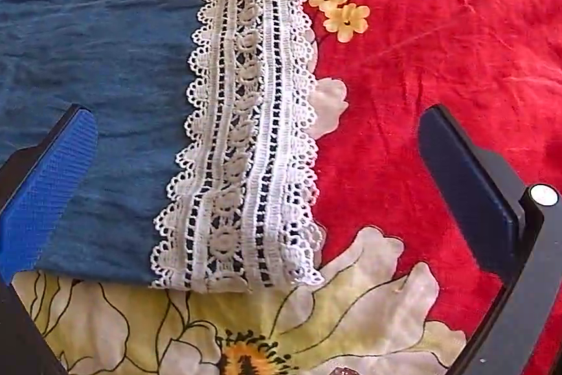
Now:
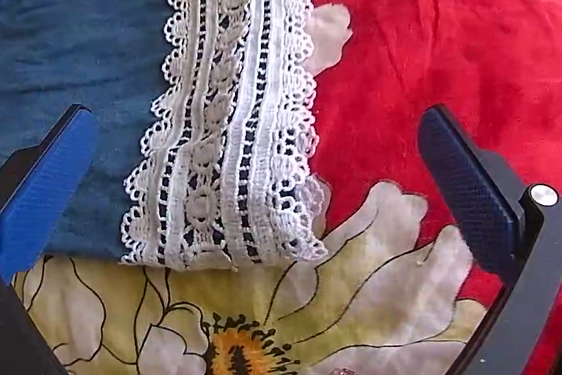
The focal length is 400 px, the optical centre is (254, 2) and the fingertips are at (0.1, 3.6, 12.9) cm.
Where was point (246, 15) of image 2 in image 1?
[260, 87]
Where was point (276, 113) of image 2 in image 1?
[285, 170]
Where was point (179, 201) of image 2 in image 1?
[203, 237]
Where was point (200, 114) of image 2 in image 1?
[220, 167]
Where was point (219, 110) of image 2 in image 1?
[237, 165]
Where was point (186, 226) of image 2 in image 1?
[209, 257]
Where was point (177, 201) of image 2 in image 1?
[202, 238]
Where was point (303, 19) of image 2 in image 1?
[308, 92]
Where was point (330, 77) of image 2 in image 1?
[329, 142]
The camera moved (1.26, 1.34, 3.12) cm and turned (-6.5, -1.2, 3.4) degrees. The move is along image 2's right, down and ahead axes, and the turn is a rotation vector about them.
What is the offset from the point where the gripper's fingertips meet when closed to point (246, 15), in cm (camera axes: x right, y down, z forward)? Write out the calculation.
Match in image 1: (260, 87)
Lens distortion: small
With the camera's turn undone = (260, 87) rotated by (6.5, 1.2, -3.4) degrees = (272, 40)
Disparity in x = 272 - 246 = 26 px
Pixels from centre = 272 - 254 = 18 px
Depth = (focal length · move right - pixels from centre · move ahead) / disparity = (400 · 1.26 - 18 · 3.12) / 26 = (504 - 56.16) / 26 = 447.84 / 26 = 17.2 cm
Right of the camera = (x - centre x) · depth / focal length = (246 - 254) · 17.2 / 400 = -0.3 cm
Down from the camera = (y - centre y) · depth / focal length = (15 - 2) · 17.2 / 400 = 0.6 cm
From the fingertips = (right, down, depth) - fingertips = (-0.3, 0.6, 17.2) - (0.1, 3.6, 12.9) = (-0.4, -3.0, 4.3) cm
Would the fingertips close on that exact spot? no
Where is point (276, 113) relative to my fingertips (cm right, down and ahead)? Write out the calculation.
Match in image 1: (285, 170)
Lens distortion: too large to triangulate
Estimated depth ≈ 12.7 cm
Right of the camera = (x - centre x) · depth / focal length = (276 - 254) · 12.7 / 400 = 0.7 cm
Down from the camera = (y - centre y) · depth / focal length = (113 - 2) · 12.7 / 400 = 3.5 cm
From the fingertips = (right, down, depth) - fingertips = (0.7, 3.5, 12.7) - (0.1, 3.6, 12.9) = (0.6, -0.1, -0.2) cm
Would the fingertips close on that exact spot? yes
